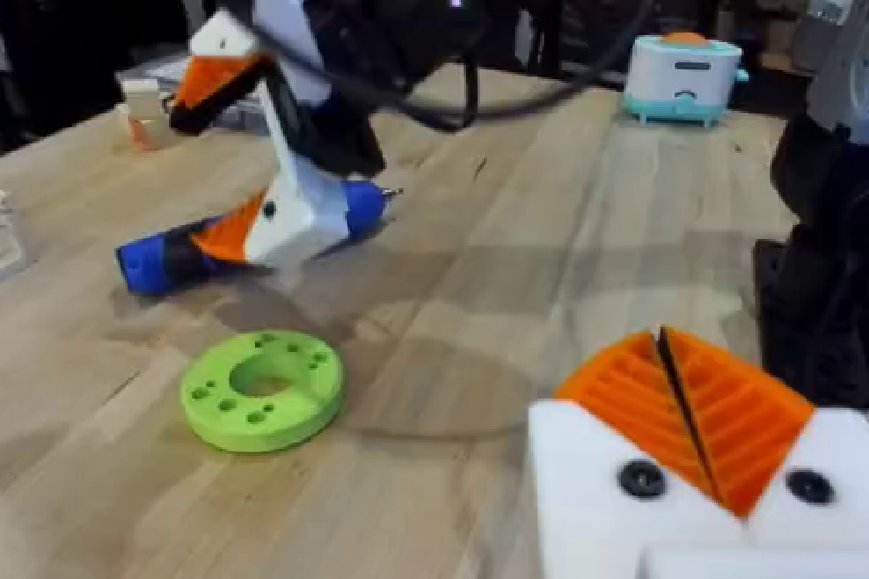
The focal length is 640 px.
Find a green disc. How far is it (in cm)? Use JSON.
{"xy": [264, 381], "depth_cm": 38.9}
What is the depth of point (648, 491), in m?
0.112
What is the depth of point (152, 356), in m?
0.404
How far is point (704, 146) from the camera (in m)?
0.771
